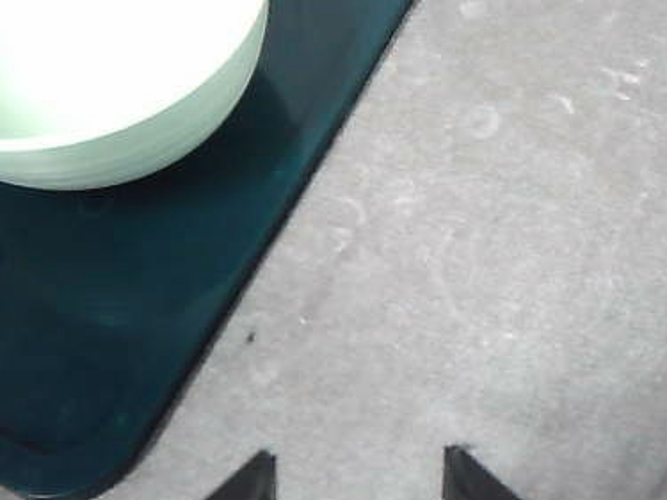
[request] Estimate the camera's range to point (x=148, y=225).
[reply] 27.9 cm
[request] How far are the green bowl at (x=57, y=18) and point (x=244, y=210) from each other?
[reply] 10.3 cm
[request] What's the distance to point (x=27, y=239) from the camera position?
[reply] 27.9 cm
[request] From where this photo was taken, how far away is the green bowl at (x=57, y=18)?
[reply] 30.3 cm
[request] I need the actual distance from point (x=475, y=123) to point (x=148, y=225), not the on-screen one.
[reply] 12.3 cm
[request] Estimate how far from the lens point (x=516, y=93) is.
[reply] 30.2 cm
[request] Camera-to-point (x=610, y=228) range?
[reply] 27.1 cm
